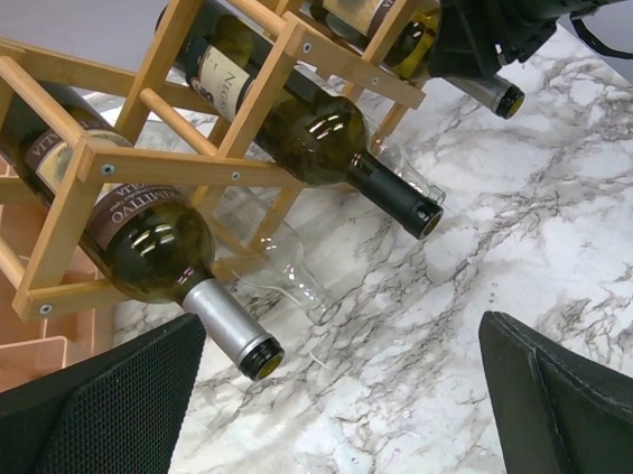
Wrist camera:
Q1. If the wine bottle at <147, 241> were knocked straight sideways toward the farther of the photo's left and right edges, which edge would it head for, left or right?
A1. Right

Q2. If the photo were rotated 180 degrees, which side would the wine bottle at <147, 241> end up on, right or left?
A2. Right

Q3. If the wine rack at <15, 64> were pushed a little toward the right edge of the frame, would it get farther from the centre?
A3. No

